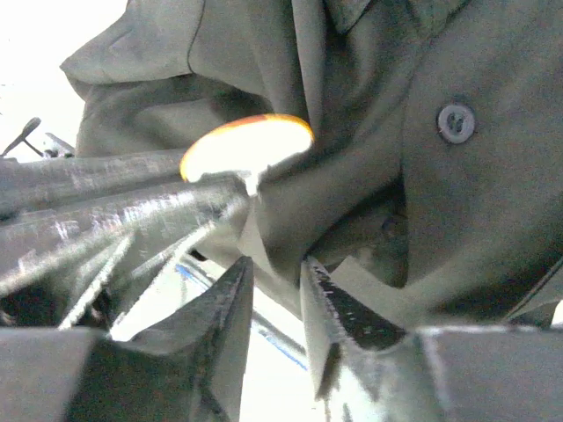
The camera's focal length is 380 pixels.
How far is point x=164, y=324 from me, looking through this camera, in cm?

Roughly 8.0 cm from the viewpoint.

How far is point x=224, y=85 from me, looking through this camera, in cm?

Roughly 26.4 cm from the viewpoint.

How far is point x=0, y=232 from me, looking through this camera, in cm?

Roughly 9.8 cm from the viewpoint.

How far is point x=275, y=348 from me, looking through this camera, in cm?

Roughly 32.1 cm from the viewpoint.

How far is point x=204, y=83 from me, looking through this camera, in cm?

Roughly 27.0 cm from the viewpoint.

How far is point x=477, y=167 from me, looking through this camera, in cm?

Roughly 17.8 cm from the viewpoint.

